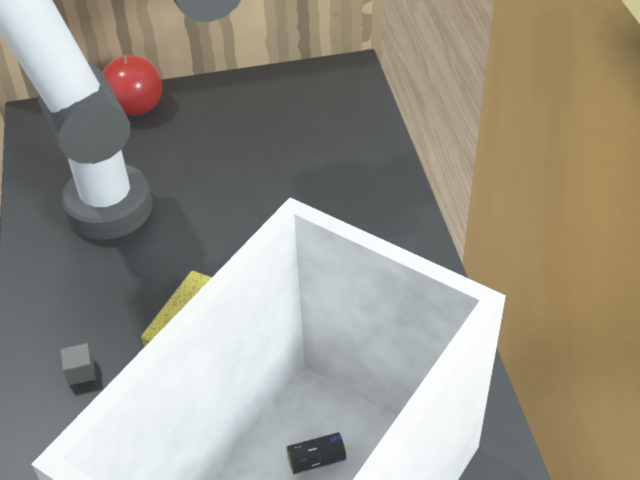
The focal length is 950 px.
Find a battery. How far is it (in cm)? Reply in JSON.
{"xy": [316, 453], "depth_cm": 84.8}
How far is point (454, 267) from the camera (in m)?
1.030
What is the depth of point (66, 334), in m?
0.983
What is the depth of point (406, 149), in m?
1.164
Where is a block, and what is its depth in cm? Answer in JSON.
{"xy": [78, 364], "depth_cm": 92.3}
